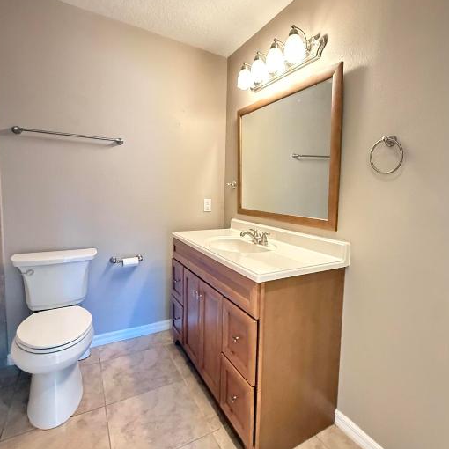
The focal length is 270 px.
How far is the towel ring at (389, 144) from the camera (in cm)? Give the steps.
Endpoints: (386, 135), (386, 175)
Actual size ≈ 17.4 cm
Size in the image = 175 - 135 = 40 px
Depth = focal length · actual size / size in the image = 270 · 17.4 / 40 = 117.5 cm
